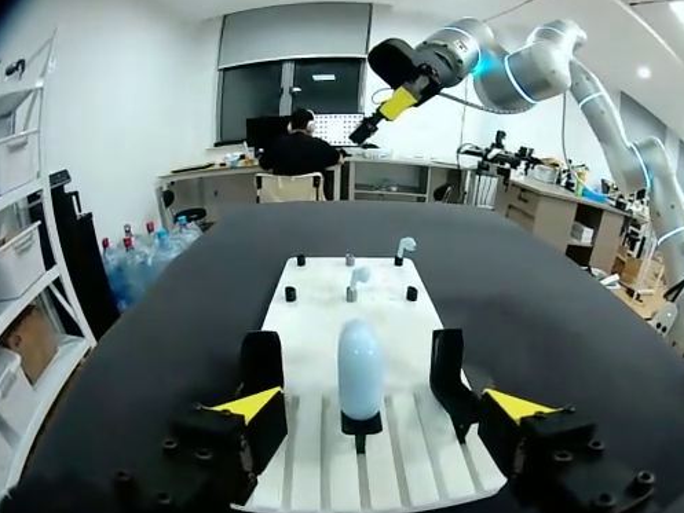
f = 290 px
Q1. Please report the distance between the lens and the case @ [361, 370]. Give it in millimetres.
A1. 134

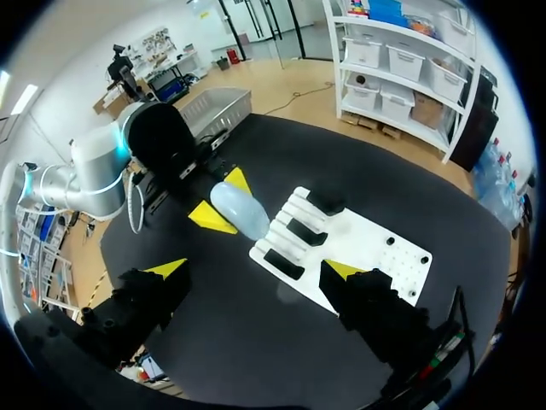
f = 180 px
Q2. Please report the distance between the lens and the case @ [239, 212]. Give it in millimetres.
A2. 126

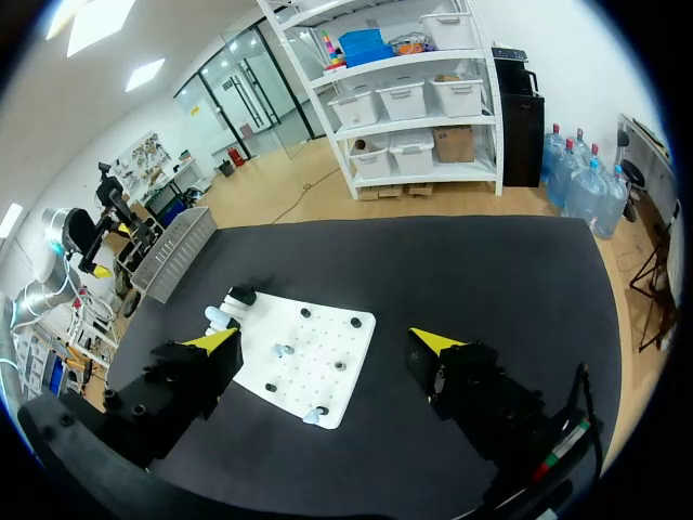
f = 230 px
Q3. Please report the distance between the lens and the board @ [310, 374]. Give it in millimetres.
A3. 262

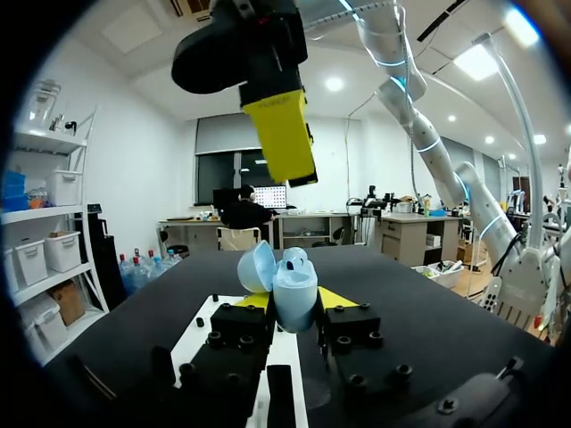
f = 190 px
Q4. Please report the distance between the lens and the case @ [293, 289]. Give it in millimetres.
A4. 85

